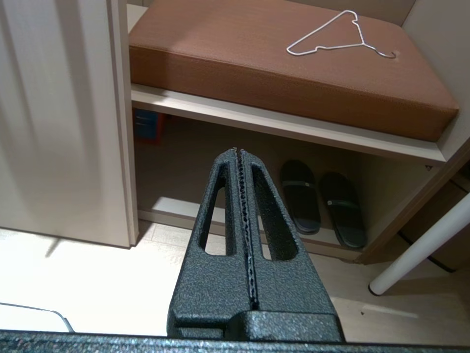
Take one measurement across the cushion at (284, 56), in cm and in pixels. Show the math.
Real size ≈ 65.5 cm
Opposite edges: (134, 27), (445, 88)
Size in pixels = sqrt((445 - 134)^2 + (88 - 27)^2) = 317 px
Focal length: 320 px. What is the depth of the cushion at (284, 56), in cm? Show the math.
Depth = focal length * real size / size in pixels = 320 * 65.5 / 317 = 66.1 cm
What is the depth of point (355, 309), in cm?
83.5
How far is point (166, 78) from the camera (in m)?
0.652
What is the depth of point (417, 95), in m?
0.610
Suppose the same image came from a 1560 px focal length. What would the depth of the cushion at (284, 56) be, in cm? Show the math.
Depth = focal length * real size / size in pixels = 1560 * 65.5 / 317 = 322.3 cm
